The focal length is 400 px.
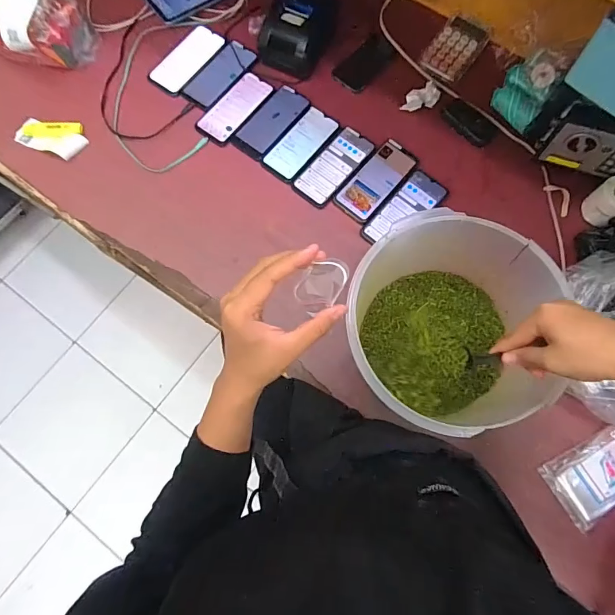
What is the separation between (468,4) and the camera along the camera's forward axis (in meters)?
0.760

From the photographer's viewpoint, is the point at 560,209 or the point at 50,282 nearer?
the point at 560,209

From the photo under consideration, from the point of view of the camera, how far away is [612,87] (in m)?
0.519

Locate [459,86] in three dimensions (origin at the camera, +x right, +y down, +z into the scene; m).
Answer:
(0.304, -0.439, 0.757)

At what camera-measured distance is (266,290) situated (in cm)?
33.1

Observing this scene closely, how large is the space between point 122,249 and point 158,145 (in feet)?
0.713

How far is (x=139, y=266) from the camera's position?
0.743 metres

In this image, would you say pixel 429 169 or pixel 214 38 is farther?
pixel 214 38

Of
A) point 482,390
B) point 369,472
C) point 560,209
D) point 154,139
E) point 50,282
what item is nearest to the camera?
point 369,472

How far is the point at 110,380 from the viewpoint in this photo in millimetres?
1554

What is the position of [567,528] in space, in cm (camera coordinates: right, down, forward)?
(38.5, 32.4, 57.0)

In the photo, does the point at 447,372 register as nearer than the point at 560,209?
Yes

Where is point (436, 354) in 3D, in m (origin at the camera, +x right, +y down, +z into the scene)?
(0.145, 0.052, 0.437)

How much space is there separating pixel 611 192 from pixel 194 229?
733 mm

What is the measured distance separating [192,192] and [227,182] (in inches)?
2.67

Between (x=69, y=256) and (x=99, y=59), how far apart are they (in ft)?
3.173

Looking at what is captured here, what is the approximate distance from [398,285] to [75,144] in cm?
67.5

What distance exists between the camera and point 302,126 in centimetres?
77.2

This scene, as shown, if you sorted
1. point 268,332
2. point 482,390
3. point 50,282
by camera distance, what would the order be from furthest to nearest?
1. point 50,282
2. point 482,390
3. point 268,332

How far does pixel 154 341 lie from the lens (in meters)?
1.569

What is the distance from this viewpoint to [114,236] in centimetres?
73.2

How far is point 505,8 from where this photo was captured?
729 mm

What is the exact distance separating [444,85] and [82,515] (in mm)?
1691
